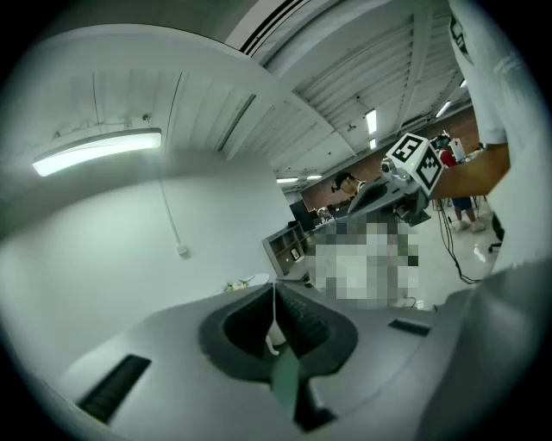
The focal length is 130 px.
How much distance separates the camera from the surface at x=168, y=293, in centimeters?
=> 92.1 cm
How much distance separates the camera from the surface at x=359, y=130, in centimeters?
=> 307.0 cm
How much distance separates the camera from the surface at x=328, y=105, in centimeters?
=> 171.3 cm
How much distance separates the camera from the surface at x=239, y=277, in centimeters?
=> 148.0 cm
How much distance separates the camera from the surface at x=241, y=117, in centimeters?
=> 135.8 cm
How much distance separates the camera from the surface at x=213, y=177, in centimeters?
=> 164.0 cm
